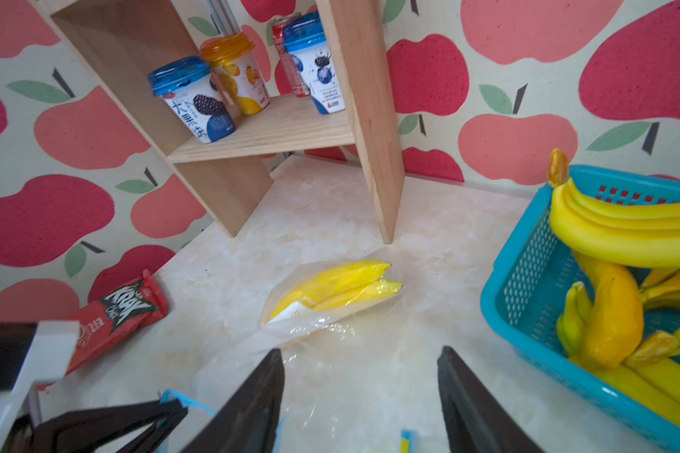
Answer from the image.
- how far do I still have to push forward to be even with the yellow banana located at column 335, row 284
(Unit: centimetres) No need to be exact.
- Approx. 22 centimetres.
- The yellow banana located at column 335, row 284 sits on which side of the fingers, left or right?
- Left.
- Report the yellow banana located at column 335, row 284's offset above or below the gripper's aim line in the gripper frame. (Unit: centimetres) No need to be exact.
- 15 centimetres down.
